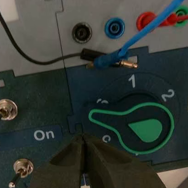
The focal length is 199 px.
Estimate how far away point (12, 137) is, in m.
0.16
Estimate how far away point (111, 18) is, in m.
0.13
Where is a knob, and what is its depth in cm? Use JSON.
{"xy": [139, 129], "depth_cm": 14.4}
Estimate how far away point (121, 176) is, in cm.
7.7
